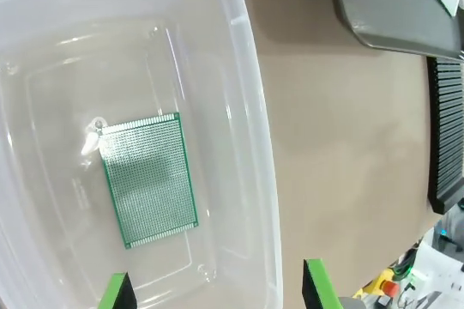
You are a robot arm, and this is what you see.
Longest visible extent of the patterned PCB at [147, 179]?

12.1 cm

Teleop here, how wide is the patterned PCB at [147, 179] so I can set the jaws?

8.2 cm

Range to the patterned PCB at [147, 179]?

29.5 cm

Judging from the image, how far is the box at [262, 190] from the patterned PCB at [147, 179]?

11.3 cm

